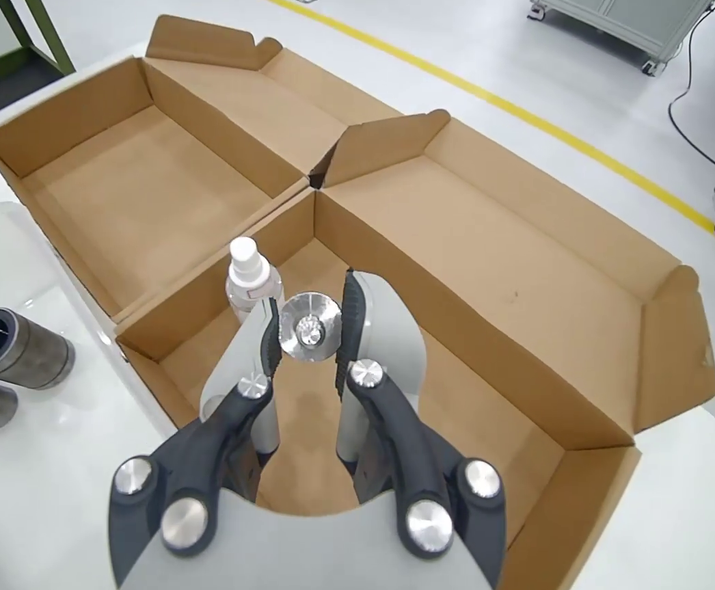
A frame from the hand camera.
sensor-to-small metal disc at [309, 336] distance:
5 inches
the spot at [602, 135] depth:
67 inches
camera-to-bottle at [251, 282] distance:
8 inches
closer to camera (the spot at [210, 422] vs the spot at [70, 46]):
the spot at [210, 422]
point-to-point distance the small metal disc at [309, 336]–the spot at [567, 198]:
16 inches
